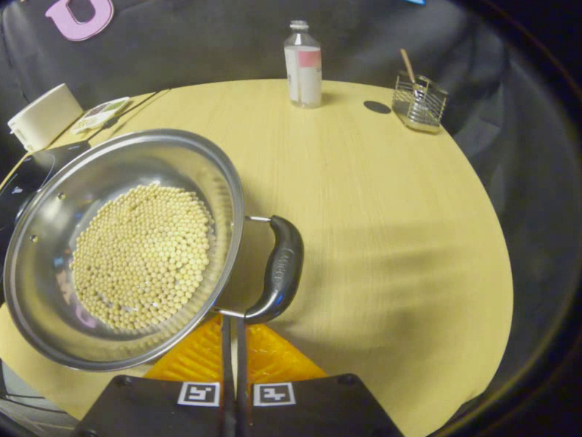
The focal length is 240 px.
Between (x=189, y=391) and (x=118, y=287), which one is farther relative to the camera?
(x=118, y=287)

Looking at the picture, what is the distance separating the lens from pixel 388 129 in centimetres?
35.8

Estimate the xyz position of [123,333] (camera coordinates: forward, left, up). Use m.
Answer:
(0.150, 0.144, -0.121)

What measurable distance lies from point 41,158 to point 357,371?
24.32 inches

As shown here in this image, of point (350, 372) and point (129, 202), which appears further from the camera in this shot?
point (129, 202)

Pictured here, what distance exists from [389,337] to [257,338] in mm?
134

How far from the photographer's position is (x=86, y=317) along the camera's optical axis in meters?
0.151

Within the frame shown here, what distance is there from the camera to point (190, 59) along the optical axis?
42.1 cm

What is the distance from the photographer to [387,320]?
0.185 m

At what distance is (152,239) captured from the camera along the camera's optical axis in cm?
21.1

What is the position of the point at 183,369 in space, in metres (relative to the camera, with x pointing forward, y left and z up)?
(0.074, 0.041, -0.074)

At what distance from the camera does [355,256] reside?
22.3 centimetres

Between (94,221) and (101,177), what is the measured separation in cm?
6.6

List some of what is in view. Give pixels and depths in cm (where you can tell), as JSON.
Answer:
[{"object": "cooktop", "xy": [4, 210]}, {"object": "bottle", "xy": [303, 74], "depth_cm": 33.0}, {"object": "wire holder", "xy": [420, 102]}, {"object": "pot", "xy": [125, 247], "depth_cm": 20.5}, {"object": "table", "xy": [386, 195], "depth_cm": 27.0}]

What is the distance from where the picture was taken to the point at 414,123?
34.3 cm

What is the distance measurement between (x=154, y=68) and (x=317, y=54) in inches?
17.11

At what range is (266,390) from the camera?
63 mm

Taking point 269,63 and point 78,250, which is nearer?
point 78,250
